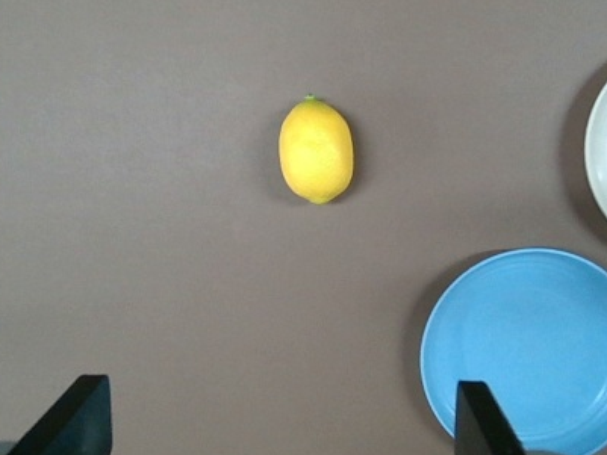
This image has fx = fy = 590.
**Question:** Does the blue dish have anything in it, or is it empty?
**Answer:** It looks empty

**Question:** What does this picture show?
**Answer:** A yellow lemon sits on a plain grey-brown surface near a round blue dish and the edge of a white one, with two dark gripper fingers at the bottom of the view.

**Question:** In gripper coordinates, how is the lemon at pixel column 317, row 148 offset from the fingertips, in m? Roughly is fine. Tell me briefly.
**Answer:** 0.01 m to the right, 0.07 m up and 0.32 m forward.

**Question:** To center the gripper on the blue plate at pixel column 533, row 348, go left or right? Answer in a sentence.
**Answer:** I'd say right.

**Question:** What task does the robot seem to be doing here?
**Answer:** Possibly picking up the lemon

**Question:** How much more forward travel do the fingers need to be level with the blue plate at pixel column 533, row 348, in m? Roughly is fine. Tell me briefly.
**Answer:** 0.35 m ahead.

